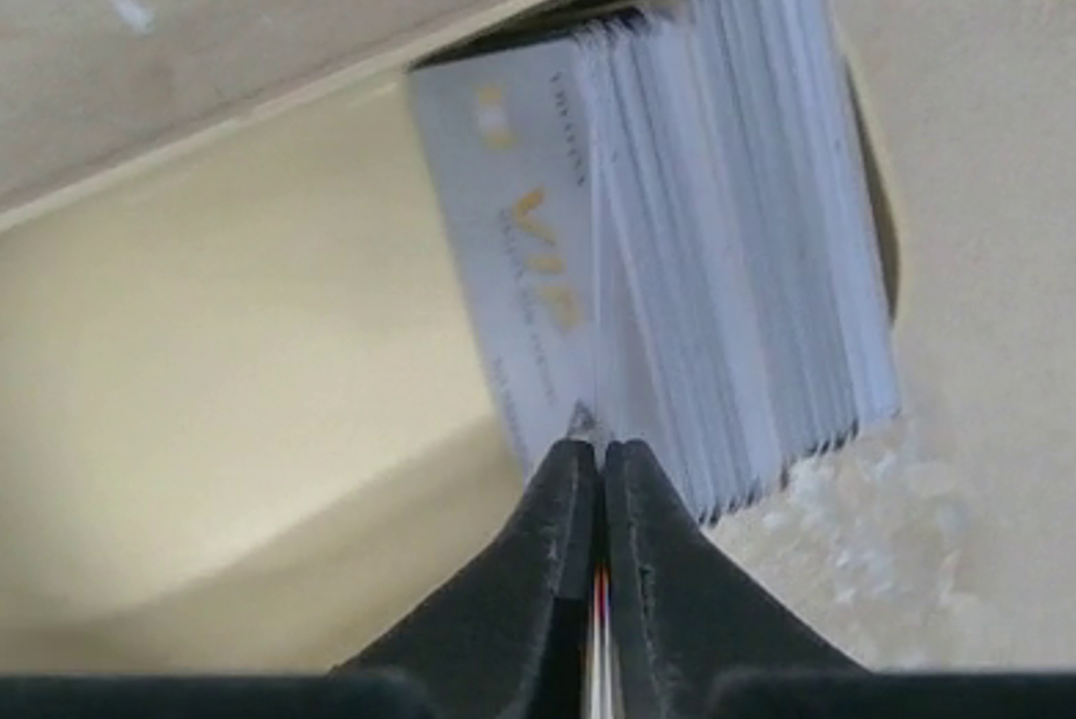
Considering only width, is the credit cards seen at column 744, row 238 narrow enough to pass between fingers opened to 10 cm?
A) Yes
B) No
A
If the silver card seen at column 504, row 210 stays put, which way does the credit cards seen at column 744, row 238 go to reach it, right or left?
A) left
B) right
A
